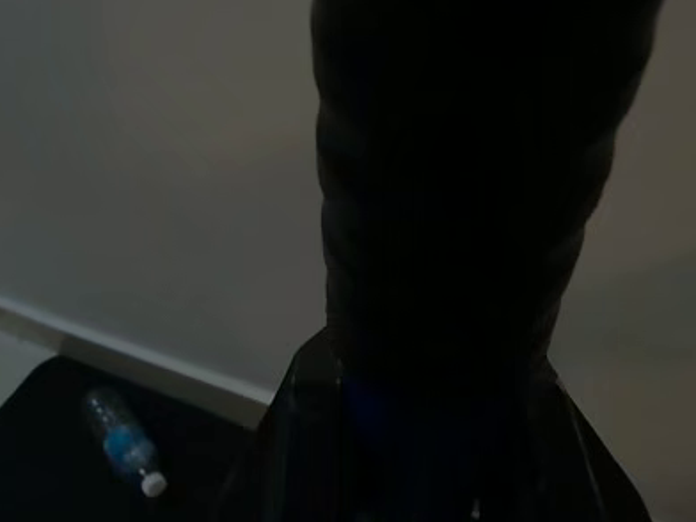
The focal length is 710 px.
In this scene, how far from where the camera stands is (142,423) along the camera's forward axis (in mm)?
1030

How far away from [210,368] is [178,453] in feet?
0.455

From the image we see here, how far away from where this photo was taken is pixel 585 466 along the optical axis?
0.234ft

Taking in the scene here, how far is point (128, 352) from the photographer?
3.347 feet

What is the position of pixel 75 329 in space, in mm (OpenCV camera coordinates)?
(-401, 100, 1068)

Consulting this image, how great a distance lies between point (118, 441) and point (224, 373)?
0.174 meters

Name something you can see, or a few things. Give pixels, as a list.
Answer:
- handle [489,96]

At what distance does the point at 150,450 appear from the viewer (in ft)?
3.161

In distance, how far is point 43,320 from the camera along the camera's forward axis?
1100 mm

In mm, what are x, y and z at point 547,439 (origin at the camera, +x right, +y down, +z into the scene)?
(20, 18, 73)

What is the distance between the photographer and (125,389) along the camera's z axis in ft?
3.548

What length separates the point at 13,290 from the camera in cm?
108.6

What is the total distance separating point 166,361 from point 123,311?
9.4 centimetres

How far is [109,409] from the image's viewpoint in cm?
100.0
